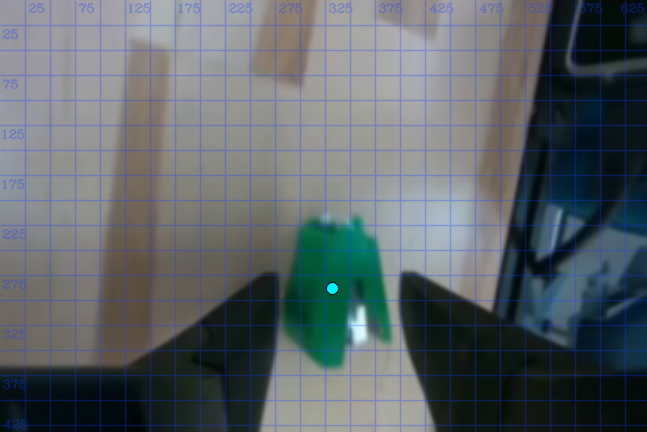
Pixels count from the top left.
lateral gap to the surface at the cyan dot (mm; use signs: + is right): -3
